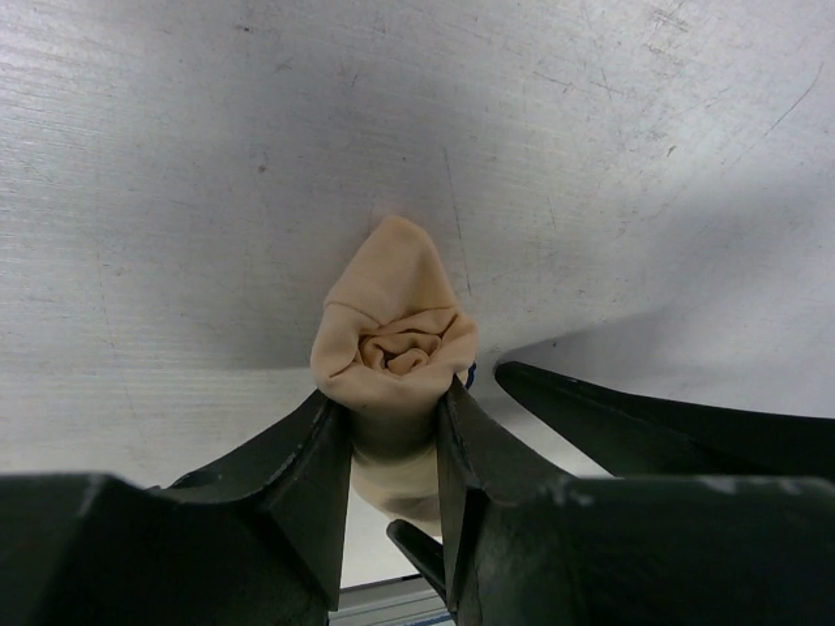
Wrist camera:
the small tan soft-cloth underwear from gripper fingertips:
2 cm
